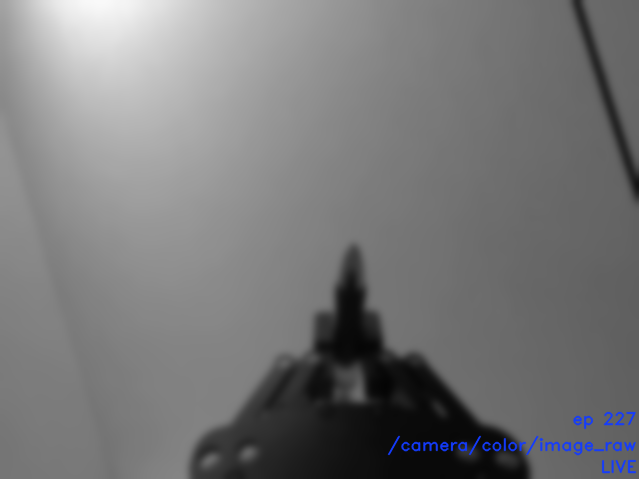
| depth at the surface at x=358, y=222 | 40.0 cm |
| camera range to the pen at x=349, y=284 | 14.8 cm |
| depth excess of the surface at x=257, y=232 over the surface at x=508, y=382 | 13.3 cm |
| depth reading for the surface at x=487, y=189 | 32.9 cm |
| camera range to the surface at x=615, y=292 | 29.2 cm |
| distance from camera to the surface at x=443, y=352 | 37.4 cm |
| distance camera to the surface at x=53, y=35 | 65.5 cm |
